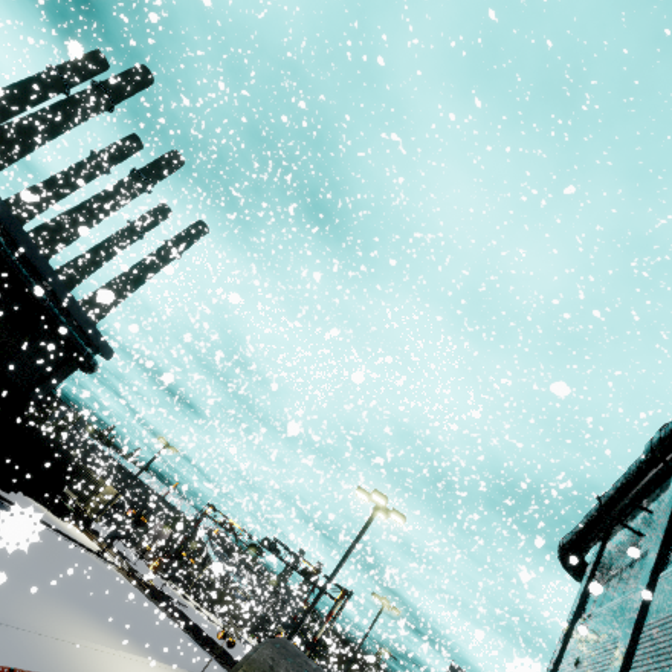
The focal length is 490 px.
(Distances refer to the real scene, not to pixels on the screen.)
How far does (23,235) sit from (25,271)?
6.31 ft

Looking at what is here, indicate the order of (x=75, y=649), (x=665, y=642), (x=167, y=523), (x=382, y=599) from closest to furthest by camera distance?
(x=665, y=642), (x=75, y=649), (x=382, y=599), (x=167, y=523)

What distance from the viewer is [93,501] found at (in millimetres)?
45053

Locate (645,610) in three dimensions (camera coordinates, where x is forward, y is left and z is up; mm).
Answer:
(12559, -8643, -7669)

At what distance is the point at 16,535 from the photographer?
5.43 feet

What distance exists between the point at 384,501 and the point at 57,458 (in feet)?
64.4

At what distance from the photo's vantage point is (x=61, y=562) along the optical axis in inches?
1029

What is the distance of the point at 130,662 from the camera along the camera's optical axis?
17.2 m

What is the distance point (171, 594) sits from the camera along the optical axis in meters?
52.6

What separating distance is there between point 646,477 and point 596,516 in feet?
13.6

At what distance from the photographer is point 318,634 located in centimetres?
3479

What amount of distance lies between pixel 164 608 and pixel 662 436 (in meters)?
38.7

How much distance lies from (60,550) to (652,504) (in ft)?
102

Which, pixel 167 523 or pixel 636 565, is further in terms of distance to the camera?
pixel 167 523

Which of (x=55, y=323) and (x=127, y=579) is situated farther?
(x=127, y=579)

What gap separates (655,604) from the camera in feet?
40.3

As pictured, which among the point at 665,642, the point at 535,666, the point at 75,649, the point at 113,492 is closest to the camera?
the point at 535,666

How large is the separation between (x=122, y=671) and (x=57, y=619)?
120 inches

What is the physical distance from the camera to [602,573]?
19145 mm

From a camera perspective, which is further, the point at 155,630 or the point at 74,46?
the point at 155,630

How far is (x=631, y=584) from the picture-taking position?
15.4 m

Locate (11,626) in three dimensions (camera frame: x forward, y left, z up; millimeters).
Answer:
(12288, 7922, -7232)

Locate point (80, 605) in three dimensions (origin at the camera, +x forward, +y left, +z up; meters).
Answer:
(20.71, 10.59, -11.39)
